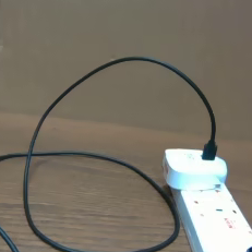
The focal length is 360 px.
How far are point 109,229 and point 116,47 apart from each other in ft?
1.037

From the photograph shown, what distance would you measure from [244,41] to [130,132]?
229 millimetres

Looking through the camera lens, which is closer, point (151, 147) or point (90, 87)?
point (151, 147)

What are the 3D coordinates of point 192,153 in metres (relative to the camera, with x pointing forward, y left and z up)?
(0.453, -0.080, -0.034)

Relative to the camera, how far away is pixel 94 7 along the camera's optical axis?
55.8 cm

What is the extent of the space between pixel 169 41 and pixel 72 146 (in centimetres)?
23.0

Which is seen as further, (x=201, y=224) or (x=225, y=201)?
(x=225, y=201)

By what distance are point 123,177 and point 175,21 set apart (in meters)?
0.264

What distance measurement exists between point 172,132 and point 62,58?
229 millimetres

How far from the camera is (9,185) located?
419mm

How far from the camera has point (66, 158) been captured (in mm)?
499

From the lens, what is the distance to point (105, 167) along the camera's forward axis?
19.42 inches

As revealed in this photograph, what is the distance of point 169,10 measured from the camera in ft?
1.864

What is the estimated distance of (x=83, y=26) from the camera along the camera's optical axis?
0.568m

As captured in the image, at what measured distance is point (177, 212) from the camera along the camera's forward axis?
1.376ft

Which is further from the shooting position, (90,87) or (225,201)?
(90,87)

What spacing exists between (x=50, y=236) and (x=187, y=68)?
1.219ft

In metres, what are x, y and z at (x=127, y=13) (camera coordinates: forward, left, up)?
(0.566, 0.000, 0.176)

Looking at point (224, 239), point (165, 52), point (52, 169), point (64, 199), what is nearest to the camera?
point (224, 239)

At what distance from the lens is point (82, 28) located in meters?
0.569

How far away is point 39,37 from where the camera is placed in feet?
1.871

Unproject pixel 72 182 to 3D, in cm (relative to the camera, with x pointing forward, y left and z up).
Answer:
(44.7, 6.9, -7.2)

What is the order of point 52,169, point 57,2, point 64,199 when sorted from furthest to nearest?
1. point 57,2
2. point 52,169
3. point 64,199
